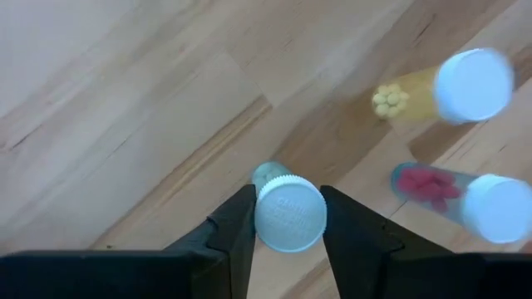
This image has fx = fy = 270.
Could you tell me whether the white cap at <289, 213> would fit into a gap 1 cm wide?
no
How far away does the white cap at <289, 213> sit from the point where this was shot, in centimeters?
8.5 cm
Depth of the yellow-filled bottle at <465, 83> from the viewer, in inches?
3.8 in
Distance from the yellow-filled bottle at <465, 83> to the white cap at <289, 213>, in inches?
3.1 in
